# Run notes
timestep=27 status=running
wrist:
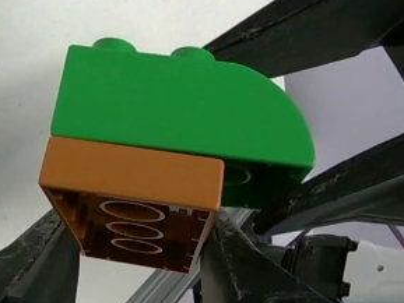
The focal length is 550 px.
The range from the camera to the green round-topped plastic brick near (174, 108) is 9.9cm.
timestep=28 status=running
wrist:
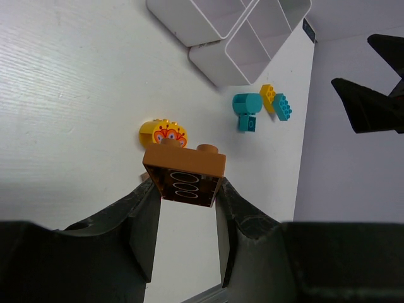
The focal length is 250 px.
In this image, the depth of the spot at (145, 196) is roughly 10.6cm.
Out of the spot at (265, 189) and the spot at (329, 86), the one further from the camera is the spot at (329, 86).
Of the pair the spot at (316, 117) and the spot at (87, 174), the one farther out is the spot at (316, 117).
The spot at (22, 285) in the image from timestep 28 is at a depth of 3.7cm.
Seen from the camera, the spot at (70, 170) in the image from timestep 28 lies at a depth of 27.5cm.
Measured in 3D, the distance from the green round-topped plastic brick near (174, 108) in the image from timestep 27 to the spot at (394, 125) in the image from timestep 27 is 74.7cm.
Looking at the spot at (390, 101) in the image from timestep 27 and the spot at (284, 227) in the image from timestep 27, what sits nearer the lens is the spot at (284, 227) in the image from timestep 27.
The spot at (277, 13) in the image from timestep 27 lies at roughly 11.9cm from the camera.
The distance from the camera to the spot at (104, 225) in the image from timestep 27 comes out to 13.0cm.
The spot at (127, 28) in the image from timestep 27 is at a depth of 43.6cm.
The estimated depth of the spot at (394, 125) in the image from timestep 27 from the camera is 79.3cm.
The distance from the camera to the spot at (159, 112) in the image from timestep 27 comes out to 9.8cm.
